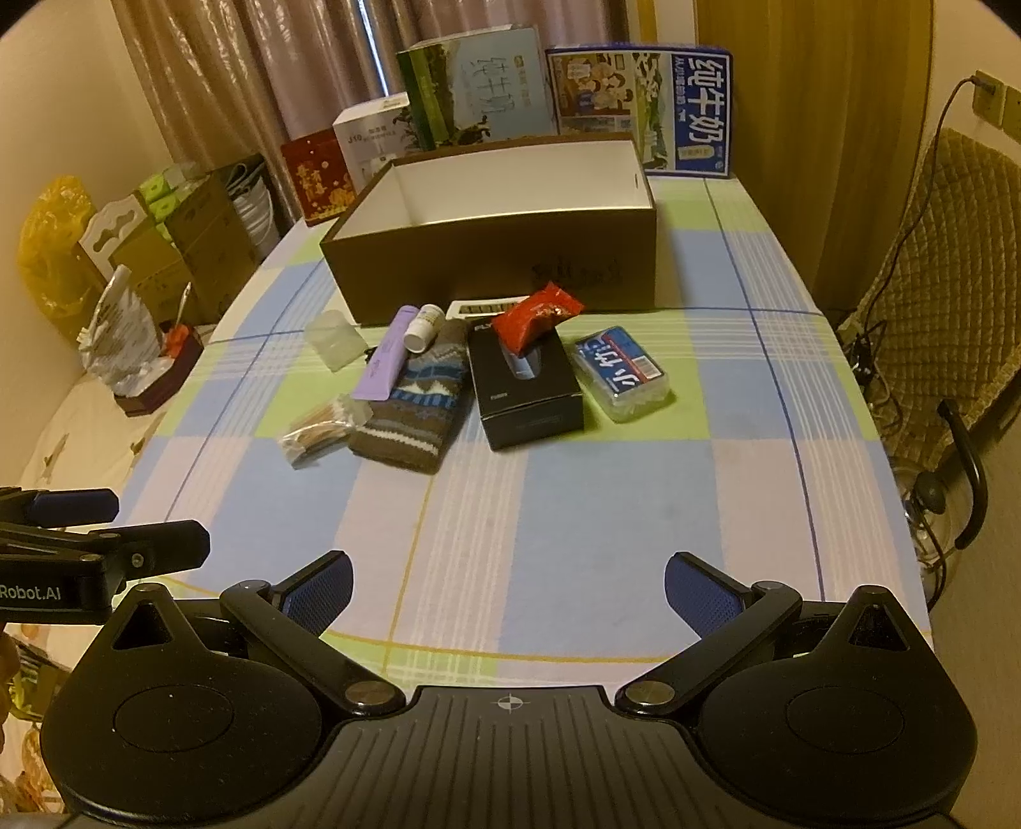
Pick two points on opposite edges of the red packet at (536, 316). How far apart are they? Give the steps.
True size: about 3.3 cm
Edges: (525, 299), (547, 331)
Size in pixels = sqrt((547 - 525)^2 + (331 - 299)^2) = 39 px
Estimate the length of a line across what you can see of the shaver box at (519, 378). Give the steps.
True size: about 7.9 cm
Edges: (475, 388), (571, 367)
Size in pixels = sqrt((571 - 475)^2 + (388 - 367)^2) = 98 px
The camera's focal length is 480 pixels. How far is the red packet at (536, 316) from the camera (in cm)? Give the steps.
Depth = focal length * true size / size in pixels = 480 * 3.3 / 39 = 40.6 cm
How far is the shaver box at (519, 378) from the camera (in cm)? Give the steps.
Depth = focal length * true size / size in pixels = 480 * 7.9 / 98 = 38.7 cm
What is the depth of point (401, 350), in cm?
44.2
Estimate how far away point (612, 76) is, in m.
0.547
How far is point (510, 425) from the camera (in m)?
0.369
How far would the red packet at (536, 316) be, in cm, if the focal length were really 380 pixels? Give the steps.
Depth = focal length * true size / size in pixels = 380 * 3.3 / 39 = 32.2 cm
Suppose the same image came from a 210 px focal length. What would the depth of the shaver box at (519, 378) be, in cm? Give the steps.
Depth = focal length * true size / size in pixels = 210 * 7.9 / 98 = 16.9 cm
